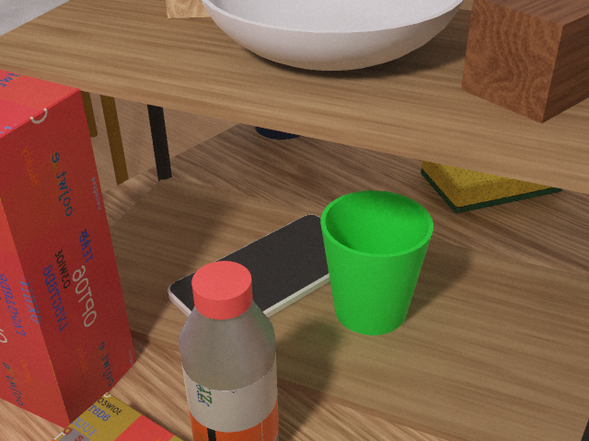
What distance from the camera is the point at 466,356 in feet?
1.600

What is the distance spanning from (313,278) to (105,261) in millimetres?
169

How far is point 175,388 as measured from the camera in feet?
1.564

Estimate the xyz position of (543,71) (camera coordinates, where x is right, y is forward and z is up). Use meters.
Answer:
(0.117, 0.338, 0.070)

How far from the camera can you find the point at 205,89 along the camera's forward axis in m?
0.384

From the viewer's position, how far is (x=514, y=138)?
33.9 cm

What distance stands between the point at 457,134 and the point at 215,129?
1.679 m

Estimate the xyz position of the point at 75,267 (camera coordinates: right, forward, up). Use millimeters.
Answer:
(-124, 408, -27)

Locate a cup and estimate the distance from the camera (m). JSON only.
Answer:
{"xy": [372, 277], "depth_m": 0.462}

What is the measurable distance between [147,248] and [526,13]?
0.360 m

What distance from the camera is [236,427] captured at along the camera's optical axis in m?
0.392

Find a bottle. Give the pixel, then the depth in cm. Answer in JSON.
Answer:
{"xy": [229, 359], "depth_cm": 36.5}

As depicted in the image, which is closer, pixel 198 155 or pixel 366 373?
pixel 366 373

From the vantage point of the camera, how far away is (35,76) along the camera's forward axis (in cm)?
40.9

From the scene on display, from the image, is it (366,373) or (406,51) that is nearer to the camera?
(406,51)

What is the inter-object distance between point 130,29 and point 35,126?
0.128 metres

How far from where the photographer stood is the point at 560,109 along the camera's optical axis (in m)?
0.357

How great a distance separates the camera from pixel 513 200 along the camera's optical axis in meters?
0.643

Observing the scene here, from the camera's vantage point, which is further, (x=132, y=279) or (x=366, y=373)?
(x=132, y=279)
